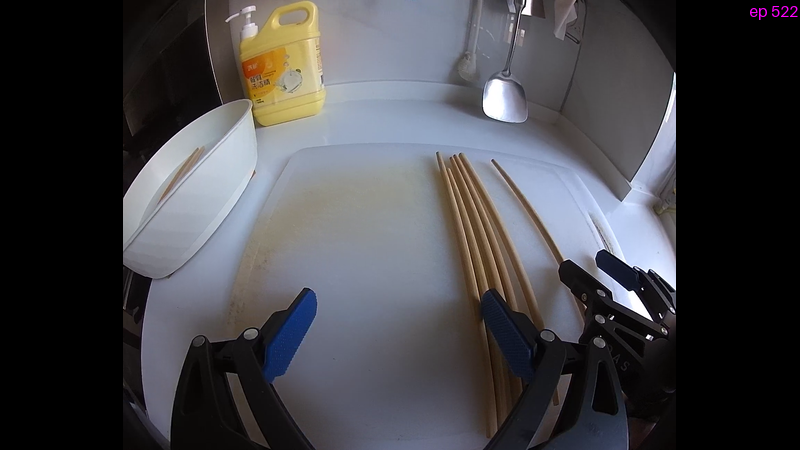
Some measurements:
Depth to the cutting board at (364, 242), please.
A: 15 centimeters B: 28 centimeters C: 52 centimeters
A
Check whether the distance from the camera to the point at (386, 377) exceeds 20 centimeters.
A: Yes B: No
B
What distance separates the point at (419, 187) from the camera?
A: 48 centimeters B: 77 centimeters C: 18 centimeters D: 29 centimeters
C
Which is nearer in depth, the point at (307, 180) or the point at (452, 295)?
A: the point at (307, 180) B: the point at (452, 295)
B
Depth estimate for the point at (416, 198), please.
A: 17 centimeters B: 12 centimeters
A
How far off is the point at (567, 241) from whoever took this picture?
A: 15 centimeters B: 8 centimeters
A
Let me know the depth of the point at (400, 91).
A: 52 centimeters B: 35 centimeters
B
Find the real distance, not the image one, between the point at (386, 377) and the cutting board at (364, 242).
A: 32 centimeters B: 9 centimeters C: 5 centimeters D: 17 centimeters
B
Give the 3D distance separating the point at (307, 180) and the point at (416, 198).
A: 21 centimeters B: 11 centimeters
B
